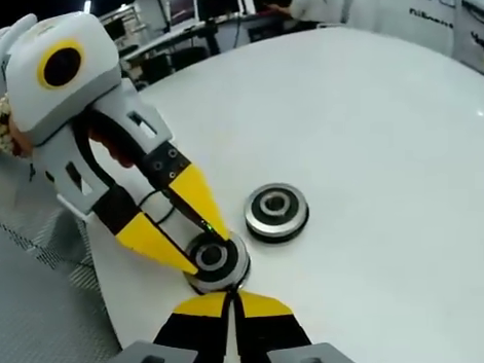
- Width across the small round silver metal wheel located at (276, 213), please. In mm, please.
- 41 millimetres.
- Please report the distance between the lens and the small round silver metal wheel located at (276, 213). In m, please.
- 0.132 metres.
